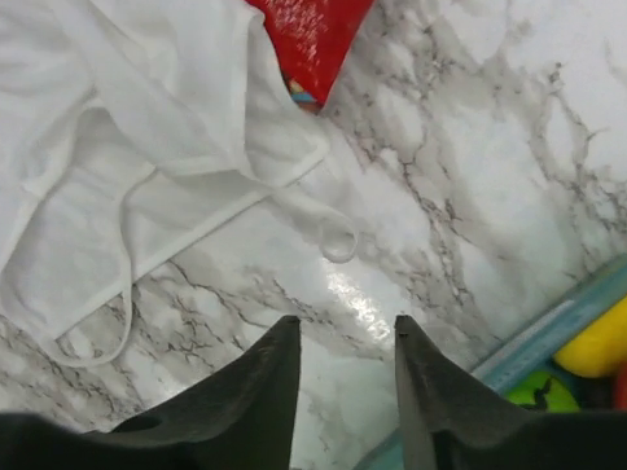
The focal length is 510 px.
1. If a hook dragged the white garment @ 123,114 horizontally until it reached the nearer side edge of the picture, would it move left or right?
left
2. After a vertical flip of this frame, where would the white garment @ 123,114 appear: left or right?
left
